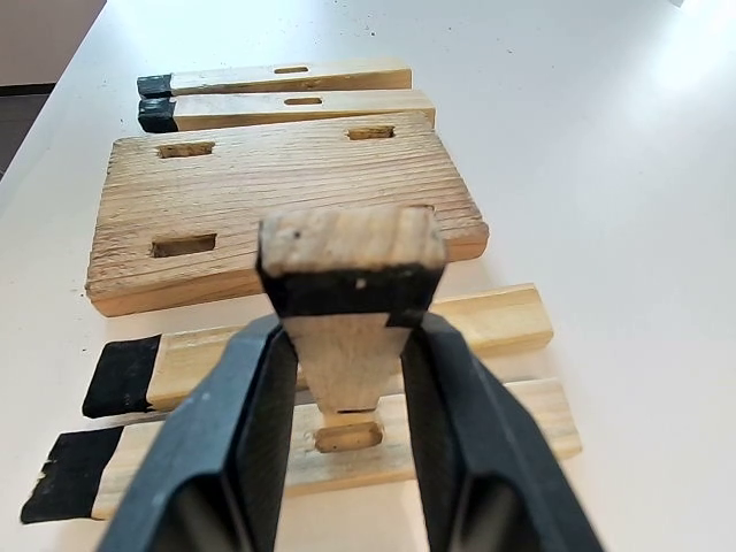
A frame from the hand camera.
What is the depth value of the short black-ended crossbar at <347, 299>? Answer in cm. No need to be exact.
About 7 centimeters.
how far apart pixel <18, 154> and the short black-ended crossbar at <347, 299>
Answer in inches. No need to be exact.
Roughly 14 inches in a straight line.
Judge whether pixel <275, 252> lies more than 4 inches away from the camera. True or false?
False
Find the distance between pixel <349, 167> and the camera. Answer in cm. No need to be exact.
Pixel <349, 167> sits about 23 centimeters away.
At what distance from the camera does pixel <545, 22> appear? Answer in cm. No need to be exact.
43 centimeters.
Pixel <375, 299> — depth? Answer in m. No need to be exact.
Depth: 0.07 meters.
